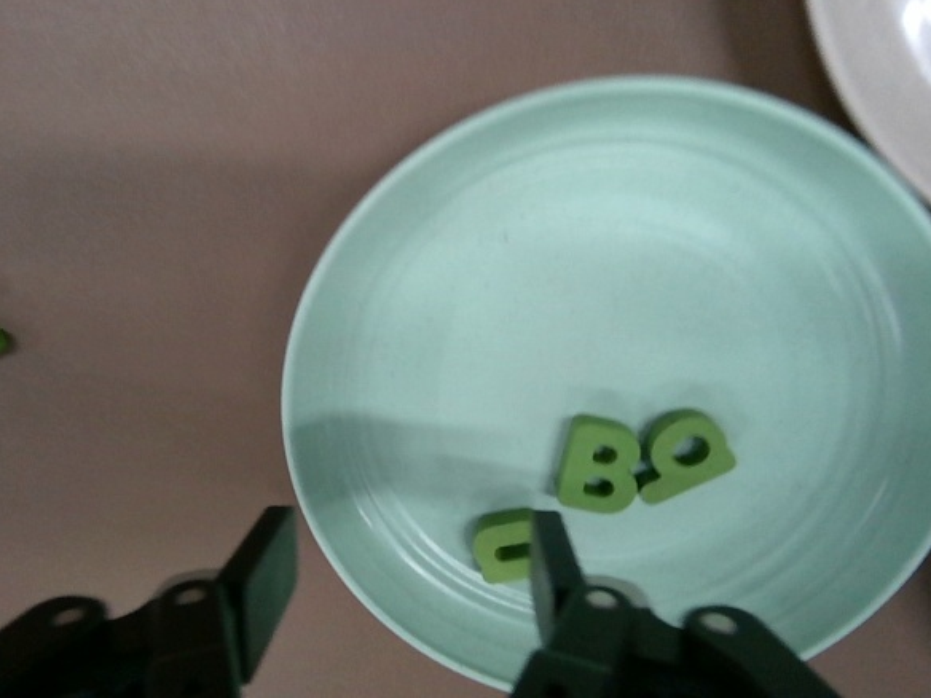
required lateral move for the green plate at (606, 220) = right
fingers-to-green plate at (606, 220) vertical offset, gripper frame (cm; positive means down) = -9
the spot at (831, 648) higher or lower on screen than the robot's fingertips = lower
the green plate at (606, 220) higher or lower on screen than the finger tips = higher
